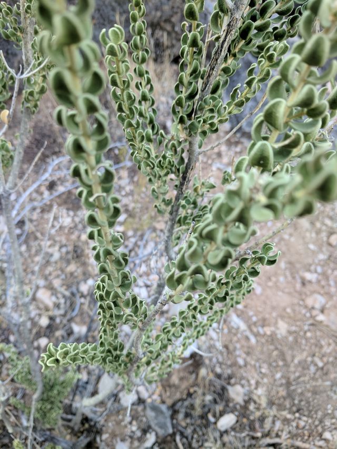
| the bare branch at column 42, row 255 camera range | 49.2 centimetres. |
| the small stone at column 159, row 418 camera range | 59.3 centimetres. |
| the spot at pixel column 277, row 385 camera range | 66.7 centimetres. |
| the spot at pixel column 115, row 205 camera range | 25.7 centimetres. |
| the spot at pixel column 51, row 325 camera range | 66.4 centimetres. |
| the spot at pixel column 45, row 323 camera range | 66.3 centimetres. |
